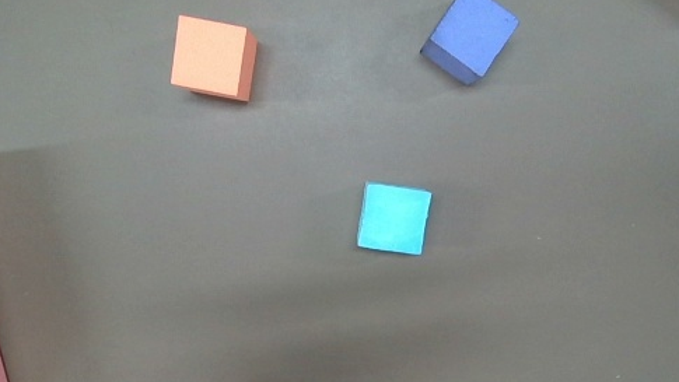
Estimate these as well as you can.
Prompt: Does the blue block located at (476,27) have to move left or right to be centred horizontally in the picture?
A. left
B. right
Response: A

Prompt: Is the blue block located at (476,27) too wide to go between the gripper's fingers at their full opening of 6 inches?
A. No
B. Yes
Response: A

